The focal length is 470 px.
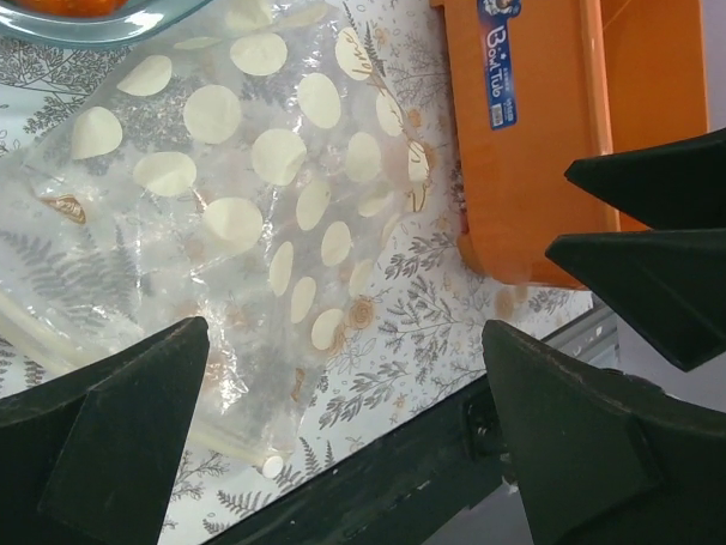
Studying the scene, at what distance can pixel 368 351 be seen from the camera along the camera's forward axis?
1.362 feet

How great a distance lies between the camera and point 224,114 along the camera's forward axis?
0.233 metres

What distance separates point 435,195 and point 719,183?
25.2 centimetres

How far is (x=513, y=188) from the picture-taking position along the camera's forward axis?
0.425 meters

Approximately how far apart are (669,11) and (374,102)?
1.523ft

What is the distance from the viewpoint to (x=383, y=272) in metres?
0.430

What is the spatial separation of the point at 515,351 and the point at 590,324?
0.657 meters

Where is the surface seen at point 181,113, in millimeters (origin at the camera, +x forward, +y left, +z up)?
(231, 91, 80)

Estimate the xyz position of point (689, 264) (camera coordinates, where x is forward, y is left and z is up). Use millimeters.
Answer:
(199, -137, 4)

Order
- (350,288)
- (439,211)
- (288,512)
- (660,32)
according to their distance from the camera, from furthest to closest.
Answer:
1. (660,32)
2. (439,211)
3. (288,512)
4. (350,288)

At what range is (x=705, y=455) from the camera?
59 millimetres

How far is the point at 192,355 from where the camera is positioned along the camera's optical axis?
0.135 m

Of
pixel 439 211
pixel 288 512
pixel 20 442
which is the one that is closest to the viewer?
pixel 20 442

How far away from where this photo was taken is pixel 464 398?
505mm

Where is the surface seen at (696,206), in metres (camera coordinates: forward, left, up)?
(0.271, -0.190, 0.038)

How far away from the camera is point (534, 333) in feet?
1.976

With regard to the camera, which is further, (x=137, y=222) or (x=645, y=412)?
(x=137, y=222)

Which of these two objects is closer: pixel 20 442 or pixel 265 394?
pixel 20 442

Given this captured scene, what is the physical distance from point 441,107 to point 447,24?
0.252 ft

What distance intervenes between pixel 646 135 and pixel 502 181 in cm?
26.0

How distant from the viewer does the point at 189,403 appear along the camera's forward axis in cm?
13.3

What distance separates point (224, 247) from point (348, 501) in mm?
275

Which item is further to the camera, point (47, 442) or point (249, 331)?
point (249, 331)
